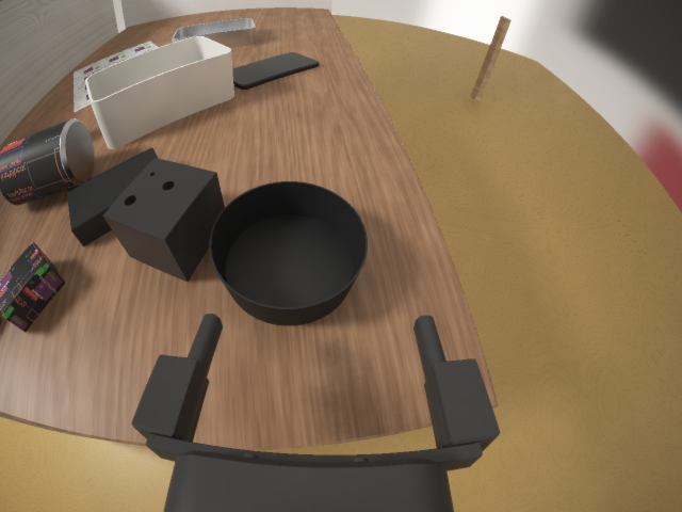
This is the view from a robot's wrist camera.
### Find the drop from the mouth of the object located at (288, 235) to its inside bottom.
3.4 cm.

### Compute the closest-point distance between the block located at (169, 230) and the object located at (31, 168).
11.1 cm.

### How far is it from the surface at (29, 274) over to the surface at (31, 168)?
12.4 cm.

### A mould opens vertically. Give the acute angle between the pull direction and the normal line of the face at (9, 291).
0 deg.

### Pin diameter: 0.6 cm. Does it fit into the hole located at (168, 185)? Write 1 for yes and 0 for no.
1

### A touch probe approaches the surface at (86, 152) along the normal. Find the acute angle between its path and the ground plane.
0 deg.

